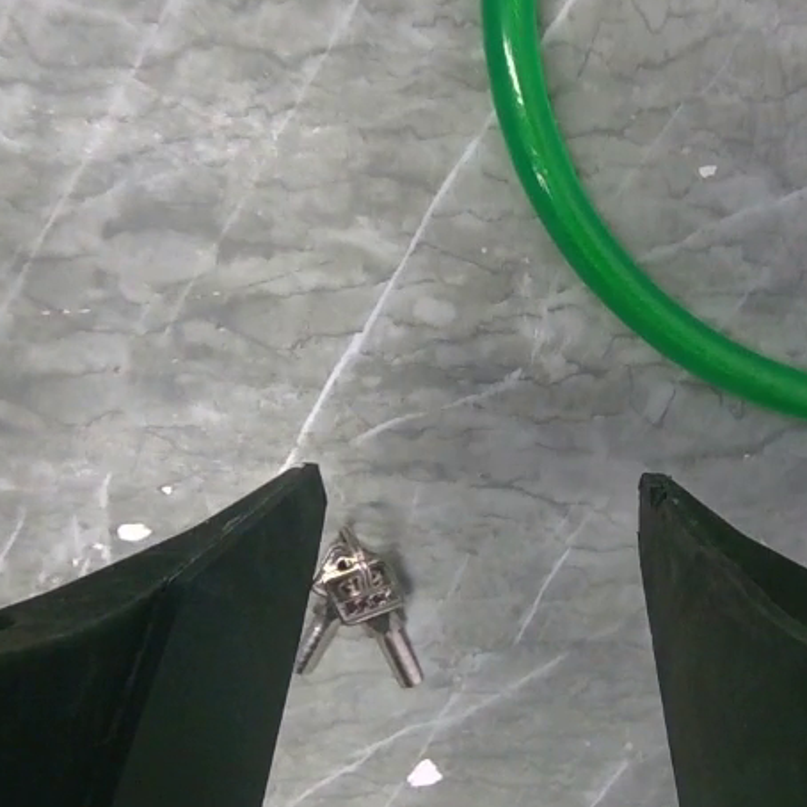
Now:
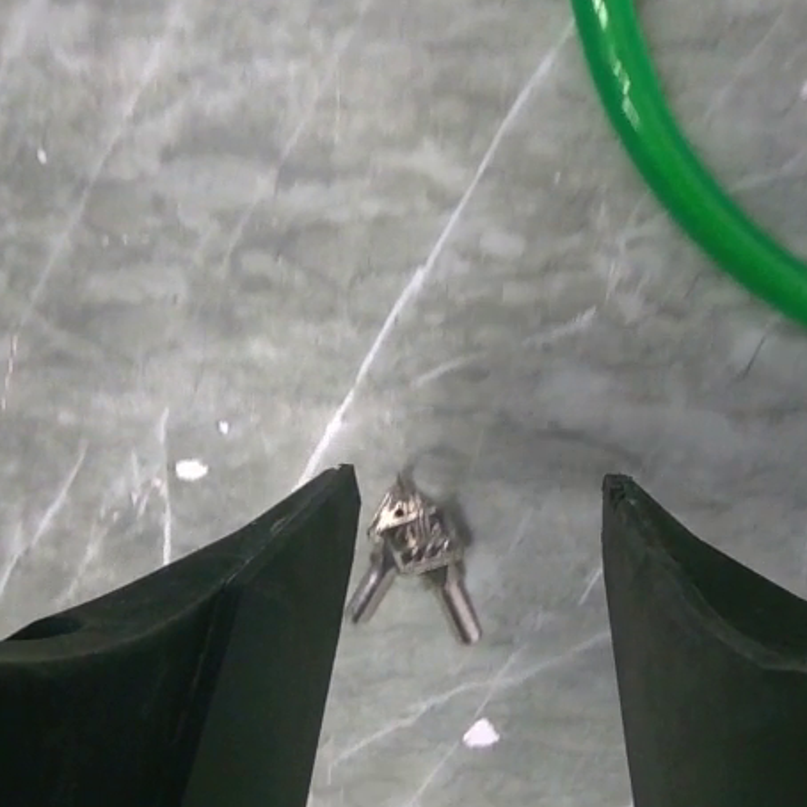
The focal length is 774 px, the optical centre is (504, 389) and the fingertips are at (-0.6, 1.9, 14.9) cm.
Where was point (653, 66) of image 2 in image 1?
[567, 150]
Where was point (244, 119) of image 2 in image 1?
[186, 198]
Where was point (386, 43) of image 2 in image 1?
[322, 129]
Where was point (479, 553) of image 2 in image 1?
[419, 600]
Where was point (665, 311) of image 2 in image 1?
[585, 370]
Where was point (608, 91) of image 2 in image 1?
[527, 171]
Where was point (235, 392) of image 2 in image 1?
[179, 456]
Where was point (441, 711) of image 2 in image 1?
[386, 754]
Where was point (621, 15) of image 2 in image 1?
[537, 105]
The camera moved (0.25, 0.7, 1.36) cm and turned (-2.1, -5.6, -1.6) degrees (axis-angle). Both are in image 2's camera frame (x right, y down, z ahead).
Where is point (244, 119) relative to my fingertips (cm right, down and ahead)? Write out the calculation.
Same point in image 1: (186, 198)
Lens distortion: small
With the camera's turn undone = (186, 198) rotated by (2.1, 5.6, 1.6) degrees = (274, 167)
Disparity in y = 167 - 119 = 48 px
Pixels from centre = 167 - 389 = -222 px
Depth = (focal length * move down - pixels from centre * move ahead) / disparity = (774 * 0.7 - (-222) * 1.36) / 48 = (541.8 - (-301.92)) / 48 = 843.72 / 48 = 17.6 cm
Right of the camera = (x - centre x) * depth / focal length = (244 - 504) * 17.6 / 774 = -5.9 cm
Down from the camera = (y - centre y) * depth / focal length = (119 - 389) * 17.6 / 774 = -6.1 cm
From the fingertips = (right, down, depth) - fingertips = (-5.9, -6.1, 17.6) - (-0.6, 1.9, 14.9) = (-5.3, -8.0, 2.7) cm
Between the fingers? no
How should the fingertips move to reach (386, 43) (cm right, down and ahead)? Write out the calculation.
Same point in image 1: (322, 129)
Lens distortion: small
With the camera's turn undone = (322, 129) rotated by (2.1, 5.6, 1.6) degrees = (406, 98)
Disparity in y = 98 - 43 = 55 px
Pixels from centre = 98 - 389 = -291 px
Depth = (focal length * move down - pixels from centre * move ahead) / disparity = (774 * 0.7 - (-291) * 1.36) / 55 = (541.8 - (-395.76)) / 55 = 937.56 / 55 = 17.0 cm
Right of the camera = (x - centre x) * depth / focal length = (386 - 504) * 17.0 / 774 = -2.6 cm
Down from the camera = (y - centre y) * depth / focal length = (43 - 389) * 17.0 / 774 = -7.6 cm
From the fingertips = (right, down, depth) - fingertips = (-2.6, -7.6, 17.0) - (-0.6, 1.9, 14.9) = (-2.0, -9.5, 2.1) cm
Between the fingers? no
